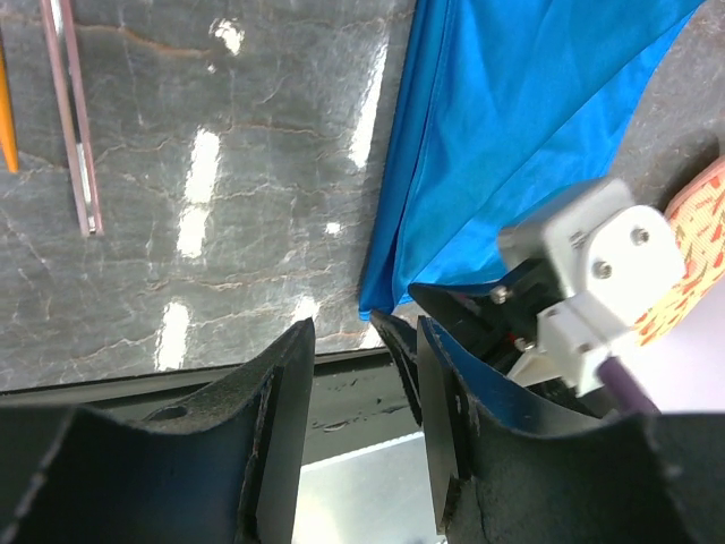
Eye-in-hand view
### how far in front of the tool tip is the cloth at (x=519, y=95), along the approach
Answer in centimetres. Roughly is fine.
The cloth at (x=519, y=95) is 19 centimetres ahead.

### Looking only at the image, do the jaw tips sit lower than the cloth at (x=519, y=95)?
Yes.

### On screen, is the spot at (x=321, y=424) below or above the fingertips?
In the frame, the spot at (x=321, y=424) is below the fingertips.

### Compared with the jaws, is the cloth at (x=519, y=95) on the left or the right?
Right, that's it.

